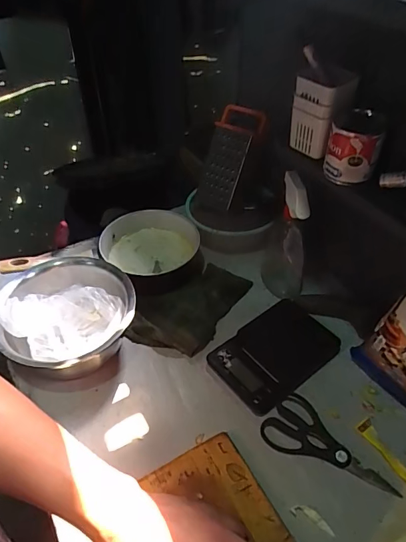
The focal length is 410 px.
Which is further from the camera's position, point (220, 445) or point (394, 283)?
point (394, 283)

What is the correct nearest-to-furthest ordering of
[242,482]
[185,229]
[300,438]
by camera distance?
[242,482] → [300,438] → [185,229]

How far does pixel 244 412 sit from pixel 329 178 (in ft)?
1.241

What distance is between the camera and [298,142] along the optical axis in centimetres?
65.4

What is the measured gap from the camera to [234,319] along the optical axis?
73.0cm

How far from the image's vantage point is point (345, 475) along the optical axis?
547 mm

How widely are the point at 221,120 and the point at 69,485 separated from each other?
71.2cm

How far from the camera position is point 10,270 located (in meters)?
0.708

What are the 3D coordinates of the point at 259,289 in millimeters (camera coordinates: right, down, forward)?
(112, 36, 809)

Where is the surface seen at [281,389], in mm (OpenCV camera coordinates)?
(122, 183, 631)

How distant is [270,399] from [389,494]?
0.192 metres

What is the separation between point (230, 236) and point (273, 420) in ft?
1.240

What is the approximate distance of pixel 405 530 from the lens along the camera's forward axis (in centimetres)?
49.4

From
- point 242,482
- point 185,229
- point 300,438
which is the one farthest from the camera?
point 185,229

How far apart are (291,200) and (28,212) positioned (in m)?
1.479

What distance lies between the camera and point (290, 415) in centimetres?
60.5

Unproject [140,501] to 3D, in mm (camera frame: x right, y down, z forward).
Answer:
(-63, 230, 406)

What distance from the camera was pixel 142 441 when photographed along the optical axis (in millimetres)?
585

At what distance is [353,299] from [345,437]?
0.239m

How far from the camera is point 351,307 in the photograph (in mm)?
727

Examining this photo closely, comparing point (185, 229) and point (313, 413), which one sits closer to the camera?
point (313, 413)

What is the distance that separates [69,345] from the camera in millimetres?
662
